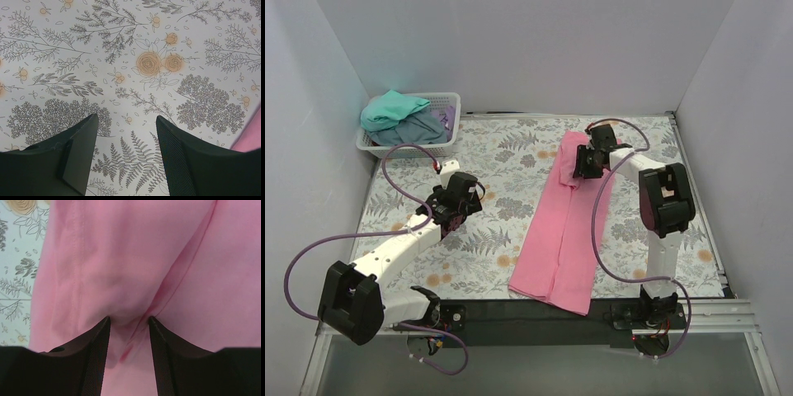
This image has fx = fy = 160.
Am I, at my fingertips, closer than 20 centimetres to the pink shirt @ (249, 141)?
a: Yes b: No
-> b
